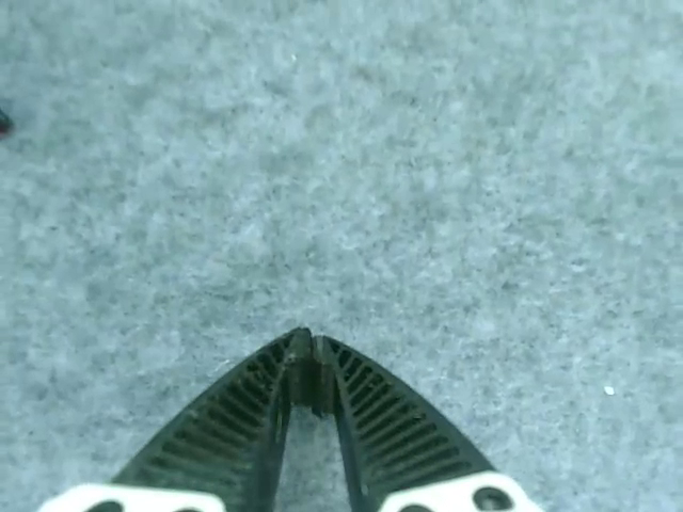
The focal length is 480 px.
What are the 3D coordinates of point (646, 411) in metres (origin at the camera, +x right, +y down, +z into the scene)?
(0.077, 0.041, 0.127)

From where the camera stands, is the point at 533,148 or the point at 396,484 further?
the point at 533,148

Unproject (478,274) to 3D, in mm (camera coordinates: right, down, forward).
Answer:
(33, 5, 126)

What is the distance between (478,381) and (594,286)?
3.9cm

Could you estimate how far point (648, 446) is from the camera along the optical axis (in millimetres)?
127

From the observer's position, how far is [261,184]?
12.3cm

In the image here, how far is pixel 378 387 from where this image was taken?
102 millimetres

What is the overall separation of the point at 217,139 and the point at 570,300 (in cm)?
10.1

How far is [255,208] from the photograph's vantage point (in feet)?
0.404

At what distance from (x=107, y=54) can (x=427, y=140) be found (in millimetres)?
85

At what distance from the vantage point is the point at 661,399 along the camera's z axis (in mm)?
128

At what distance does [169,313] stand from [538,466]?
10.4cm

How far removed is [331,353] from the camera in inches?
4.39

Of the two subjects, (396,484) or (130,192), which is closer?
(396,484)

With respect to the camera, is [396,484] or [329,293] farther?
[329,293]

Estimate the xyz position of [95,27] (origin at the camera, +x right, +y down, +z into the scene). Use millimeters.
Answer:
(-66, -59, 123)

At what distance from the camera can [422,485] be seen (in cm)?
8.0

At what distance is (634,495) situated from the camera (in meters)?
0.126

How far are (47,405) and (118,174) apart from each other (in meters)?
0.061

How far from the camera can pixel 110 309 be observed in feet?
0.400

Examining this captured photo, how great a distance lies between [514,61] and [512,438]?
99 mm
